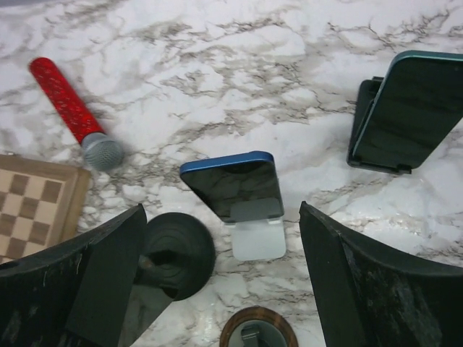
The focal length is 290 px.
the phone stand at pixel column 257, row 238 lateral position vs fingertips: 3.7 cm right
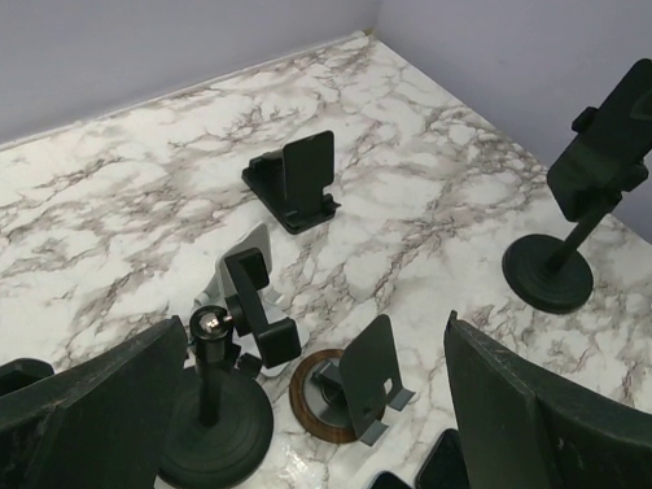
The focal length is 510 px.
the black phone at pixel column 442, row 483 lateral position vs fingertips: 10.2 cm right
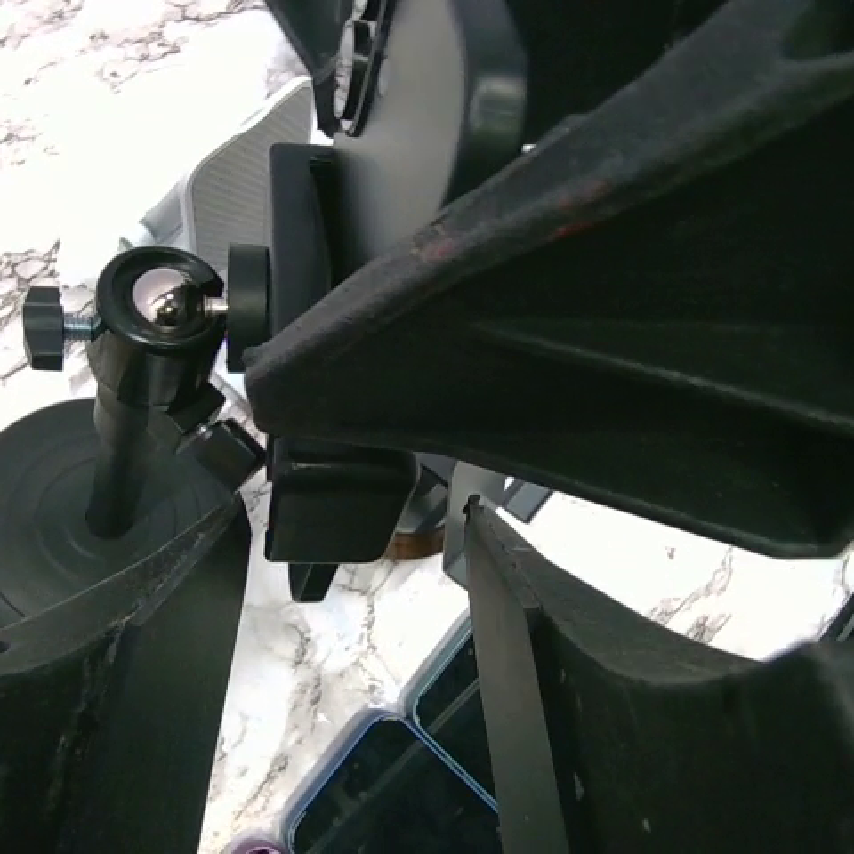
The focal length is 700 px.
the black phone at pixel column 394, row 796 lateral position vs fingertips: 1.0 cm right
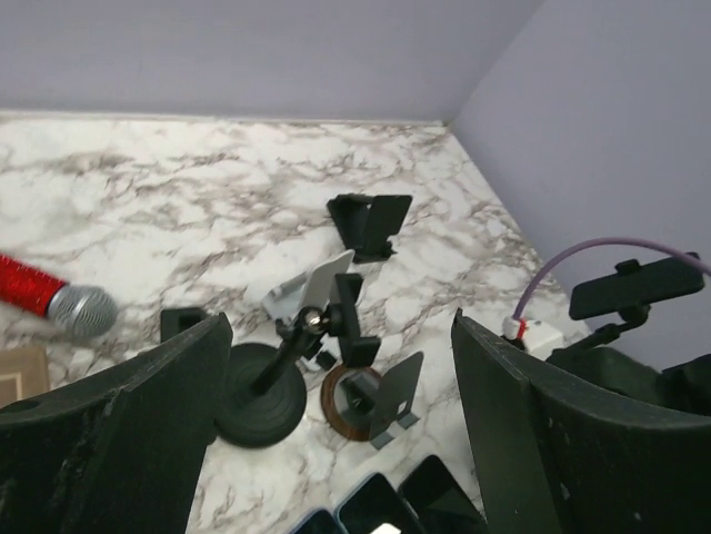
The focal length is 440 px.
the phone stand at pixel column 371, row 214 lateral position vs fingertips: 2.4 cm right
